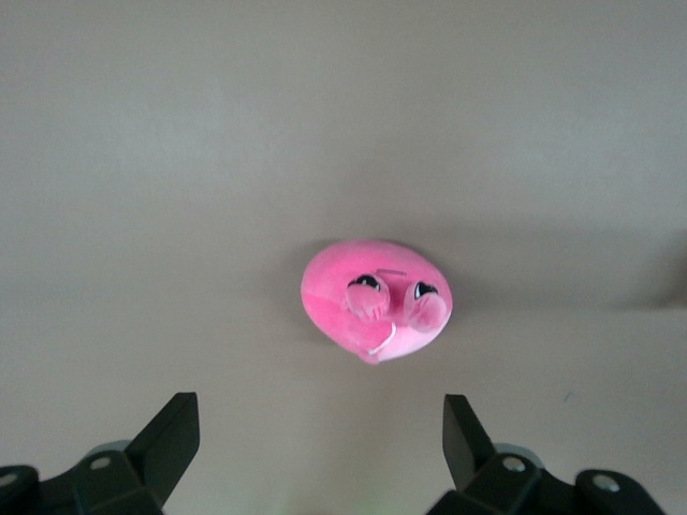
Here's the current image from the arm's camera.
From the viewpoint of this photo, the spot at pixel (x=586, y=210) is 59.2 cm away.
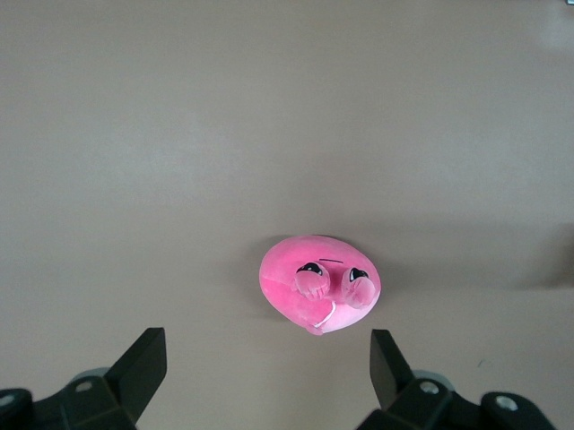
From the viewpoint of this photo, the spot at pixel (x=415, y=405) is 9.8 cm away.
